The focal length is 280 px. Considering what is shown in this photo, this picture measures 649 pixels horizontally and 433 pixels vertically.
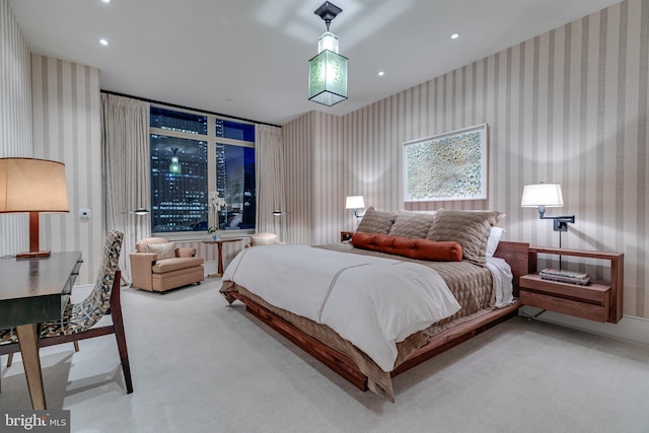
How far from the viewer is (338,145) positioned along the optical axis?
5.62 m

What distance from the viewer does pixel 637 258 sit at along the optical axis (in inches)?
99.5

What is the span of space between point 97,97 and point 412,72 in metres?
4.36

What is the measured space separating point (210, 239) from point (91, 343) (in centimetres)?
277

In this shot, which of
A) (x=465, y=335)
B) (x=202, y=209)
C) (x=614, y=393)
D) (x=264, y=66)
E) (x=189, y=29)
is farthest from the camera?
(x=202, y=209)

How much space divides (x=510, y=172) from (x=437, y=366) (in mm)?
2423

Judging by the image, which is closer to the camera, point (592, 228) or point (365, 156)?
point (592, 228)

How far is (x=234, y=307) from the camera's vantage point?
3.40m

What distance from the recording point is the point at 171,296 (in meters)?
3.90

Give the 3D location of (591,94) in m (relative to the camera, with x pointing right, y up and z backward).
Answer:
(2.60, 1.18, -2.74)

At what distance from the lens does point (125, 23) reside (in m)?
2.88

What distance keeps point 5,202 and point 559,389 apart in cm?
374

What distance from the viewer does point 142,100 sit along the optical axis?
477cm

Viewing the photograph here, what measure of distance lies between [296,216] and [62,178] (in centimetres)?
408

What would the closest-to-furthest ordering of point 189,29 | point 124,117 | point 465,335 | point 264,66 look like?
point 465,335, point 189,29, point 264,66, point 124,117

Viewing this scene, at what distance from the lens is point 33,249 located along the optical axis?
82.6 inches

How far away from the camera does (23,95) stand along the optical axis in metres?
3.17

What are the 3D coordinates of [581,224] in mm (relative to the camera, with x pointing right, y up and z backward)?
(2568, -81, -2816)

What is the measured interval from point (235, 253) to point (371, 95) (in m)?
3.90

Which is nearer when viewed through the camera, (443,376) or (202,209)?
(443,376)

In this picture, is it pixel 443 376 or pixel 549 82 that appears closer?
pixel 443 376

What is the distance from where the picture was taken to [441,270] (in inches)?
92.3

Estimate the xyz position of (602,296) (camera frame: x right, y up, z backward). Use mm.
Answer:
(2304, -663, -2334)
